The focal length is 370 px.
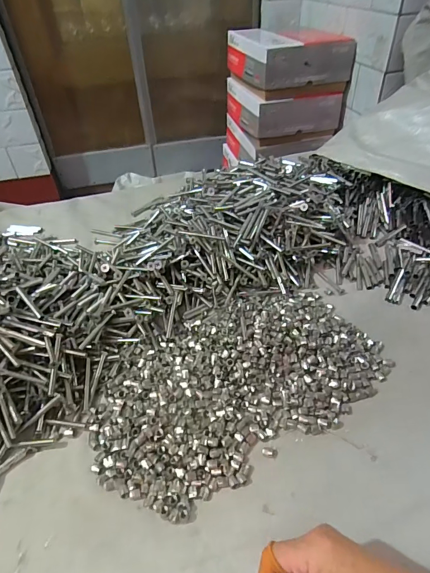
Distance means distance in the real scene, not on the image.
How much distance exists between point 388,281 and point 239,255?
0.24m

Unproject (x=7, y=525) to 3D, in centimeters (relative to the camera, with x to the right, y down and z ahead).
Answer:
(-21.0, 24.2, 37.3)

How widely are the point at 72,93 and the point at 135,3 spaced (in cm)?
39.8

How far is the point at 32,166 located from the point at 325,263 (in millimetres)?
1336

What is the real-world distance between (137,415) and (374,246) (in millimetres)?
484

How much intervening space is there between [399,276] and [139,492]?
0.47 meters

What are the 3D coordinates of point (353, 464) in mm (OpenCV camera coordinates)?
(148, 190, 391)

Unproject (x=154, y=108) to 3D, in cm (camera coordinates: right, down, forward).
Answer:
(-25.9, -76.3, 157.5)

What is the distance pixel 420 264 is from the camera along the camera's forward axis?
23.37 inches

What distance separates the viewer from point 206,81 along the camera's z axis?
1.59m

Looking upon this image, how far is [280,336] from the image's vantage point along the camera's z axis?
19.84 inches

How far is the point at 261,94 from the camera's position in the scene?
3.726 feet

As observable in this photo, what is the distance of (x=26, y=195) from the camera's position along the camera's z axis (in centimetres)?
155.8

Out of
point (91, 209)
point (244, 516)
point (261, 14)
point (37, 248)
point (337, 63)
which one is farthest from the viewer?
point (261, 14)

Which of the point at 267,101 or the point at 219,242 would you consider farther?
the point at 267,101

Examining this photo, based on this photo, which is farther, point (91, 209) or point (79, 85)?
point (79, 85)

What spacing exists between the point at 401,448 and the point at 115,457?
311 millimetres

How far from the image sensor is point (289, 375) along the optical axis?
46.9 centimetres

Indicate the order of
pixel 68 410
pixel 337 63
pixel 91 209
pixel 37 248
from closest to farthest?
pixel 68 410
pixel 37 248
pixel 91 209
pixel 337 63

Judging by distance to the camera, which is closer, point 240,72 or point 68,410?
point 68,410

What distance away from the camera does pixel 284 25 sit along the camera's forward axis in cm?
139.5

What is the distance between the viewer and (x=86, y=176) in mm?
1670

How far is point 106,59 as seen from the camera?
1418 mm
